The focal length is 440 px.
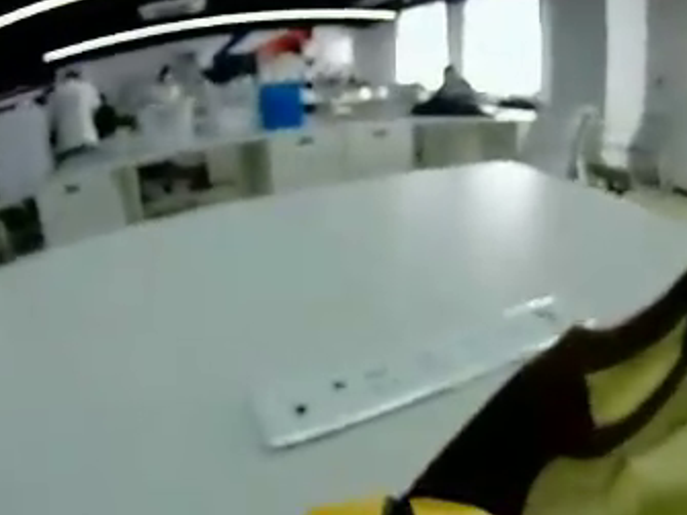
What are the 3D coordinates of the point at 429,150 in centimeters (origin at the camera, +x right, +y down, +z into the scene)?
(54.0, -69.7, 272.4)

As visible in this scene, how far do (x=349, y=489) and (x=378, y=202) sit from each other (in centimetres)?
55.0

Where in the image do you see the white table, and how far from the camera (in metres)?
(29, 446), 0.238 metres

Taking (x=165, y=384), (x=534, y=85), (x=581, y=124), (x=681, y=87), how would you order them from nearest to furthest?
(x=165, y=384) → (x=581, y=124) → (x=681, y=87) → (x=534, y=85)

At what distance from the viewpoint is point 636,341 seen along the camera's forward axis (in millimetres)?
146

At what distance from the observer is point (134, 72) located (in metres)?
5.123

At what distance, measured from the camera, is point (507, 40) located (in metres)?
4.497

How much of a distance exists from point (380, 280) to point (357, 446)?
0.223m

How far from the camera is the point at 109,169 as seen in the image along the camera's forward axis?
1791 millimetres

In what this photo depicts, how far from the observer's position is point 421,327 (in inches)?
13.84

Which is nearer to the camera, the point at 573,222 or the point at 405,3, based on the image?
the point at 573,222

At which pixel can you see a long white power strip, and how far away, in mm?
(398, 380), 289 mm

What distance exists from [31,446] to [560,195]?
2.705ft

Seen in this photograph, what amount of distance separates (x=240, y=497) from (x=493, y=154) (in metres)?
2.693

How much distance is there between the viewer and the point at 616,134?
11.264ft

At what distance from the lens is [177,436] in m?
0.251

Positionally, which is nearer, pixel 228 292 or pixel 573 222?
pixel 228 292

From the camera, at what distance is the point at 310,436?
0.805ft

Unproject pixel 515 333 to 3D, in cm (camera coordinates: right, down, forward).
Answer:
(13.9, 6.0, 32.9)
